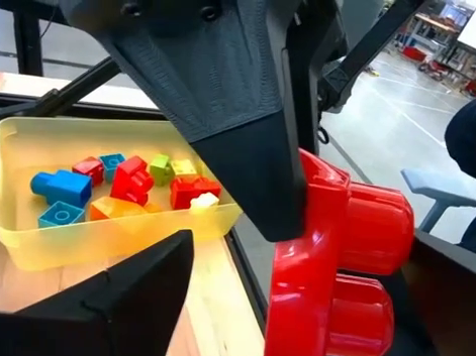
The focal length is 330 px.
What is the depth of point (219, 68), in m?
0.078
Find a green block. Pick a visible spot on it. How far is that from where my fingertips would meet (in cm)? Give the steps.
Where the fingertips would meet: pixel (298, 241), depth: about 11.0 cm
Green block: pixel (161, 171), depth: about 45.4 cm
Forward = object depth - fingertip depth = 45.4 - 11.0 = 34.4 cm
Right of the fingertips: about -15.9 cm
Down from the fingertips: about -3.7 cm
Distance = sqrt(forward^2 + right^2 + down^2) = sqrt(34.4^2 + (-15.9)^2 + (-3.7)^2) = 38.1 cm
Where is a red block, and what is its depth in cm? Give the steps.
Location: (131, 178)
Edge pixels: (115, 174), (152, 184)
Span in pixels = sqrt((152 - 115)^2 + (184 - 174)^2) = 38 px
Physical span: about 4.3 cm
Depth = focal length * physical span / span in pixels = 330 * 4.3 / 38 = 37.3 cm
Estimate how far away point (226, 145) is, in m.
0.083
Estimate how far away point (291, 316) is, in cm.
9.3
